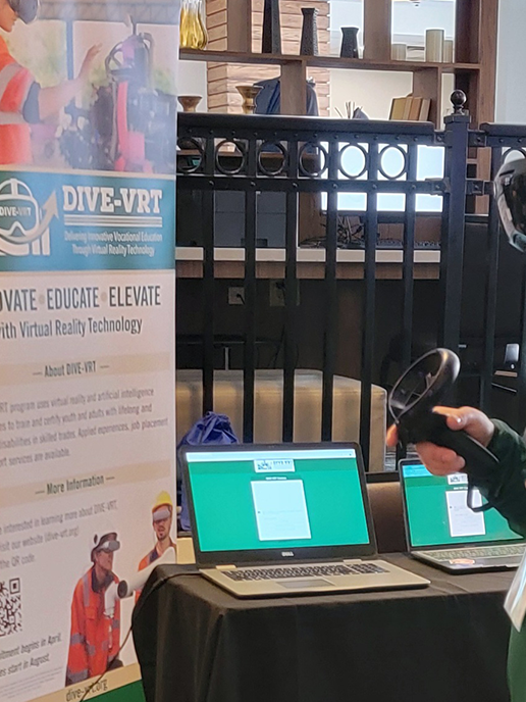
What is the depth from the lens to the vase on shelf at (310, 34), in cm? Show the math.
Edge pixels: (308, 7), (308, 56)
Actual size parallel to the image plane ≈ 26.4 cm
Apparent size = 56 - 7 = 49 px
Focal length ≈ 1090 px
Depth = focal length * actual size / apparent size = 1090 * 26.4 / 49 = 587.3 cm
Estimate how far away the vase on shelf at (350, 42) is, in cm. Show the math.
Edge pixels: (349, 26), (349, 58)
Actual size parallel to the image plane ≈ 18.0 cm
Apparent size = 58 - 26 = 32 px
Depth = focal length * actual size / apparent size = 1090 * 18.0 / 32 = 613.1 cm
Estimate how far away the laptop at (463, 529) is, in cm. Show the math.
Edge pixels: (406, 538), (525, 538)
Actual size parallel to the image plane ≈ 26.8 cm
Apparent size = 525 - 406 = 119 px
Depth = focal length * actual size / apparent size = 1090 * 26.8 / 119 = 245.5 cm
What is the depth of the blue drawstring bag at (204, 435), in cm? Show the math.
Edge pixels: (233, 429), (178, 527)
Actual size parallel to the image plane ≈ 28.5 cm
Apparent size = sqrt((233 - 178)^2 + (527 - 429)^2) = 112 px
Depth = focal length * actual size / apparent size = 1090 * 28.5 / 112 = 277.4 cm
